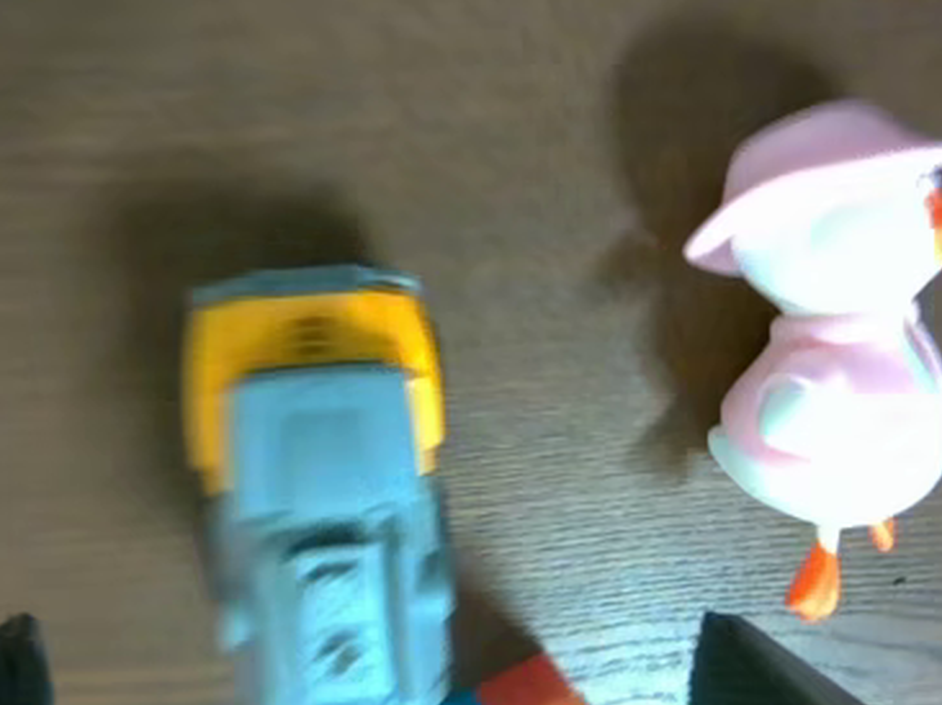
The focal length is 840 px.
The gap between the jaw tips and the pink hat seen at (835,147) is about 16.9 centimetres.
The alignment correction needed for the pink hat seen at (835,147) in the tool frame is 11.0 centimetres to the right and 3.6 centimetres up.
